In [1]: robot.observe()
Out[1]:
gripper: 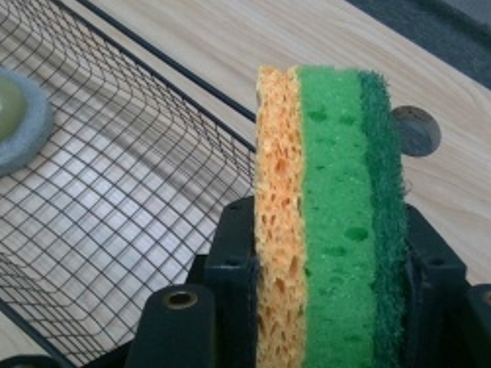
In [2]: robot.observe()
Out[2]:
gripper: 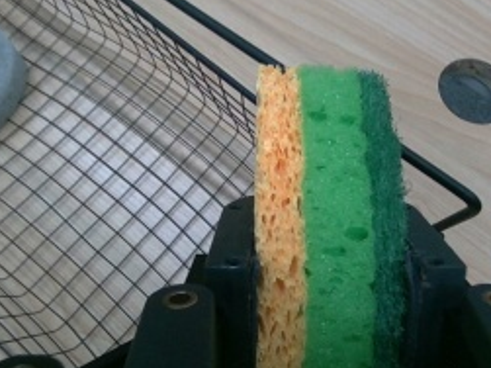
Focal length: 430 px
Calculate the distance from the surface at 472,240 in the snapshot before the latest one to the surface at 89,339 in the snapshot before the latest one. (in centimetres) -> About 27.7 cm
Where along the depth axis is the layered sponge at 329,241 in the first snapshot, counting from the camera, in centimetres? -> About 7.4 cm
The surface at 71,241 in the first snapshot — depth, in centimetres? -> About 29.6 cm
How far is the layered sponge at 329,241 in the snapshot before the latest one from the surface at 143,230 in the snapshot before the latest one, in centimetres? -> About 24.3 cm
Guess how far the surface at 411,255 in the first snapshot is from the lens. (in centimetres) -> About 7.7 cm
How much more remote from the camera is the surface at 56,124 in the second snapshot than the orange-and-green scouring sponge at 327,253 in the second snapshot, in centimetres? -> About 18.9 cm
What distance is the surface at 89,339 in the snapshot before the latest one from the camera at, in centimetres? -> About 26.9 cm
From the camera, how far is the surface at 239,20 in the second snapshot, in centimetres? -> About 28.8 cm
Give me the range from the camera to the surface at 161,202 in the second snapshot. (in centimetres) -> About 24.4 cm
